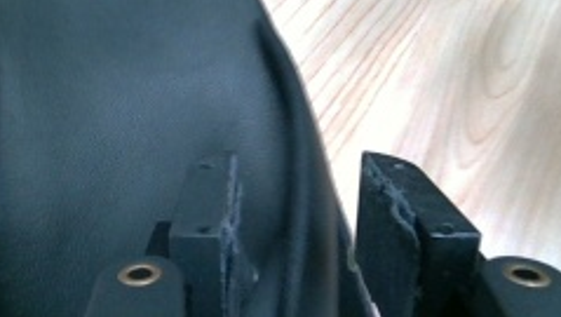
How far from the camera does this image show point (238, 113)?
15.3cm

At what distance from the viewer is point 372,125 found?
0.208 meters

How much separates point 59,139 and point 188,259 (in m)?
0.073

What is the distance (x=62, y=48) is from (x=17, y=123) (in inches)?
1.07

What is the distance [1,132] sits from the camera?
119mm

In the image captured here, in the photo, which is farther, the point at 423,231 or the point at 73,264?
the point at 73,264

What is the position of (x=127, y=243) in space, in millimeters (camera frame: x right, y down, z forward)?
(-38, 21, 122)

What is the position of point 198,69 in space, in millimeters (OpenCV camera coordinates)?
(-25, -27, 156)

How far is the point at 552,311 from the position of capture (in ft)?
0.208

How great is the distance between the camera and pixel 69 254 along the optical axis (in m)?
0.114

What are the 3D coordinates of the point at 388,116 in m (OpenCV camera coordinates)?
(0.044, -0.017, 0.214)

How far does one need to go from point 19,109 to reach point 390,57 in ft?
0.515

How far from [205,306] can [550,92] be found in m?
0.242

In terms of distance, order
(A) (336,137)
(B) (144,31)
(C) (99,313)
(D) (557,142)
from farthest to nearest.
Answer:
1. (D) (557,142)
2. (A) (336,137)
3. (B) (144,31)
4. (C) (99,313)

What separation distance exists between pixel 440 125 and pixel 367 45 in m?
0.046

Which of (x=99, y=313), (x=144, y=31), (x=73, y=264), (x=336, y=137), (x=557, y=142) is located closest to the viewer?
(x=99, y=313)

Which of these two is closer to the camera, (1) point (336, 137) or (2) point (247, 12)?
(2) point (247, 12)

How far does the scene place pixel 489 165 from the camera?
0.223 metres

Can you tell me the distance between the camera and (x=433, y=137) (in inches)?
8.57

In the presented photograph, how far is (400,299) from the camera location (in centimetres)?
8.1

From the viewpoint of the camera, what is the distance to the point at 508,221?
214 mm

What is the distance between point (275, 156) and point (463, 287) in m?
0.081

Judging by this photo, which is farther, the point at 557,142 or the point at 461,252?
the point at 557,142
